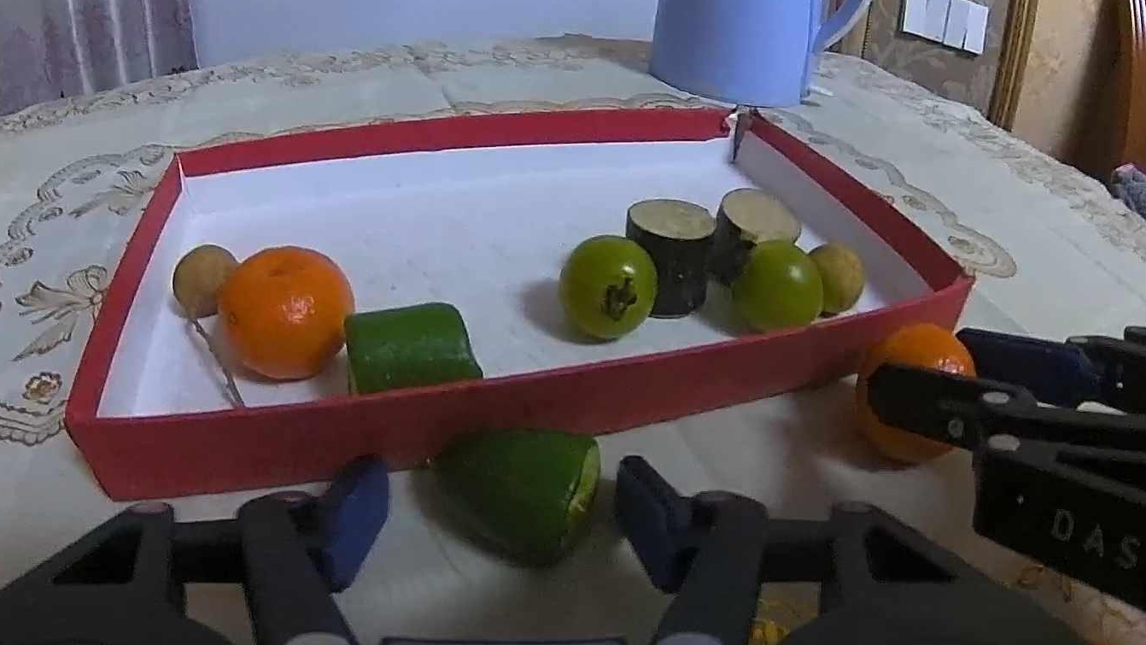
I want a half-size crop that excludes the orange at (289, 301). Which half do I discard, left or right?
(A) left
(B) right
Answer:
A
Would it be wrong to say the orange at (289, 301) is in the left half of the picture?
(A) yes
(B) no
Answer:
B
